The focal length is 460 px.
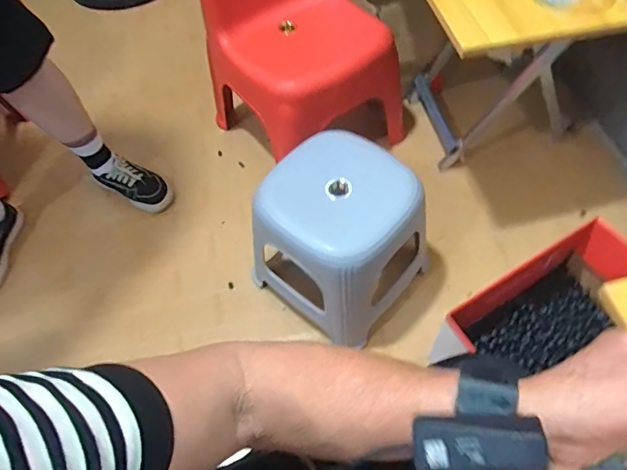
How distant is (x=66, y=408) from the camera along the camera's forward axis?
0.736 feet

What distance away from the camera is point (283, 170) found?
34.06 inches

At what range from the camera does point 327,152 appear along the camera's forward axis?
0.870 m

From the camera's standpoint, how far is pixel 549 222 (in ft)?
3.587

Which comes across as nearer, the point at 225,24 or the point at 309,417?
the point at 309,417

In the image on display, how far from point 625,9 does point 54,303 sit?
1.312 metres

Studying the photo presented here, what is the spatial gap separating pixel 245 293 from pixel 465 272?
51.0cm

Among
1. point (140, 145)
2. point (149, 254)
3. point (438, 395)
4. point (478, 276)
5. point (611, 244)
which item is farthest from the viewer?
point (140, 145)

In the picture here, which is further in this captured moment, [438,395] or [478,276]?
[478,276]

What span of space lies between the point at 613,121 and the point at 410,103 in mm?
546

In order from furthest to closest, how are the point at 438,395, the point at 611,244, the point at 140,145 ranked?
the point at 140,145
the point at 611,244
the point at 438,395

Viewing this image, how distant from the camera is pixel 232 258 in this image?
1112 millimetres

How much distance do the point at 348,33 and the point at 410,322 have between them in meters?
0.724

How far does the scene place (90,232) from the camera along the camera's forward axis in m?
1.167

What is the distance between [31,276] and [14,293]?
5.4 centimetres

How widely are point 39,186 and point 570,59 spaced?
1.449 meters

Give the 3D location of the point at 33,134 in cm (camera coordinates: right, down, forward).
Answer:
(-77.2, -27.7, 132.2)

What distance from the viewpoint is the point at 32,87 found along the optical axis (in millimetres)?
1081

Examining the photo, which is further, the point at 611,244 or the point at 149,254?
the point at 149,254

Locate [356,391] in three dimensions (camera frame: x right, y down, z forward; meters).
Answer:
(0.028, 0.101, 0.297)

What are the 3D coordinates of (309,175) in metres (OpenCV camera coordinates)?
(-0.008, -0.113, 0.881)

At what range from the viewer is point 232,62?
1110 millimetres

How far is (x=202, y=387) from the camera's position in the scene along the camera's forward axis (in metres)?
0.299
